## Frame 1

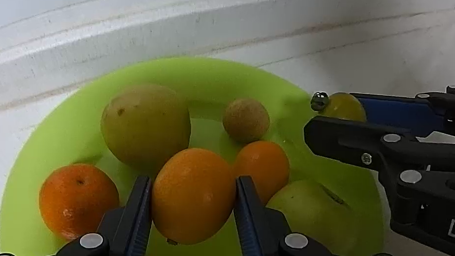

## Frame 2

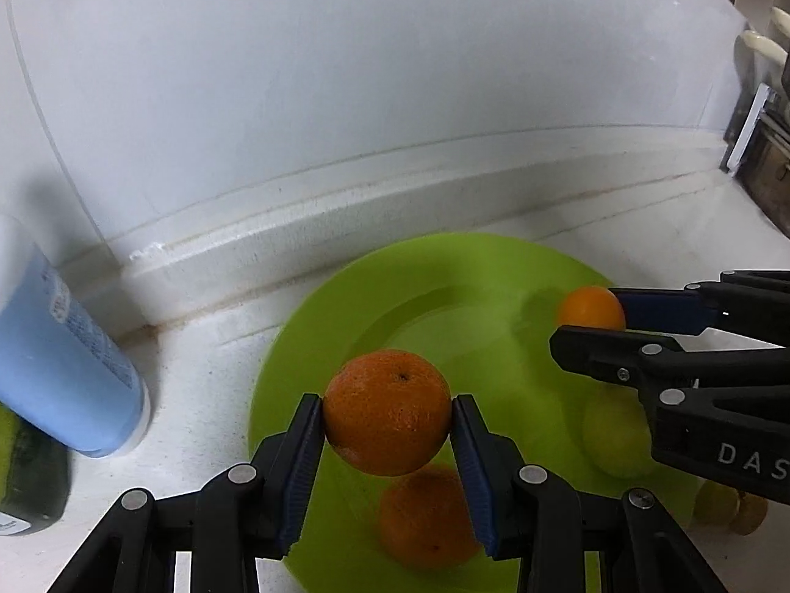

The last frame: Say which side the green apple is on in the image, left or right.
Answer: Right
